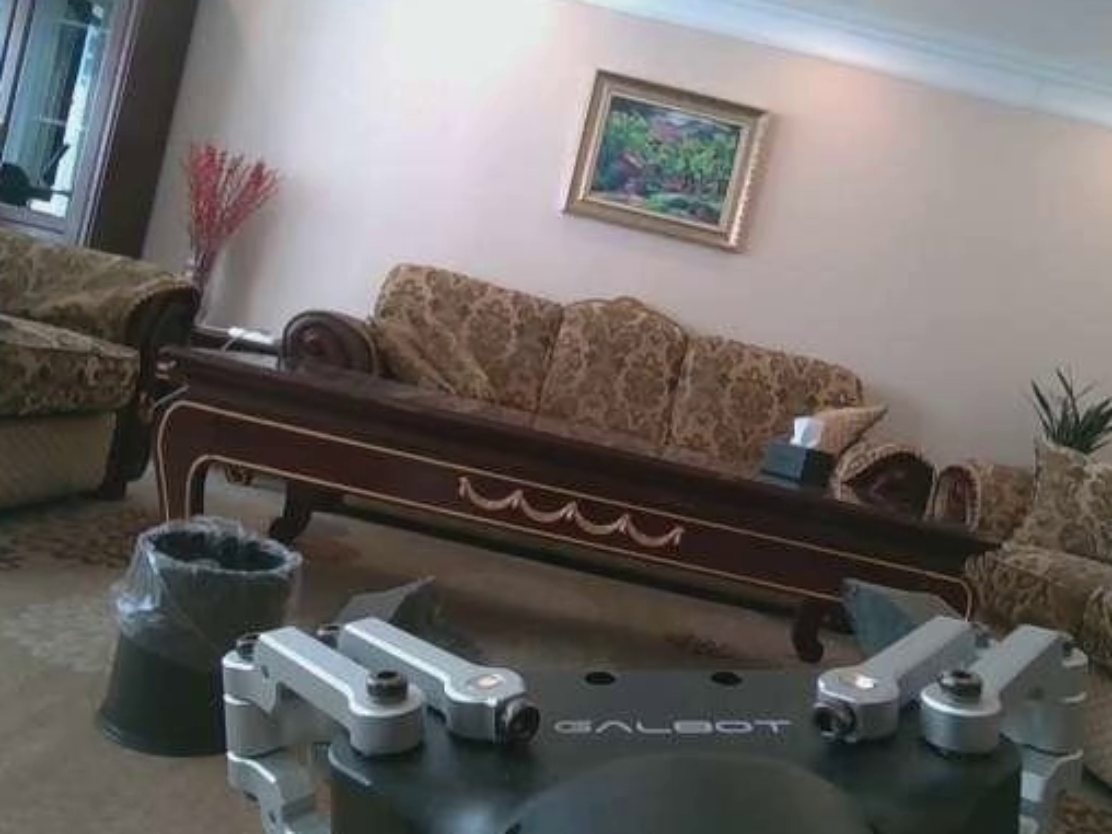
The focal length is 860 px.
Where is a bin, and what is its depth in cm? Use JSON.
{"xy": [191, 631], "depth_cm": 115.6}
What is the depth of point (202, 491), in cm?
173.2
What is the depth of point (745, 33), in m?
3.834
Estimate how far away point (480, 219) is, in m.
3.846
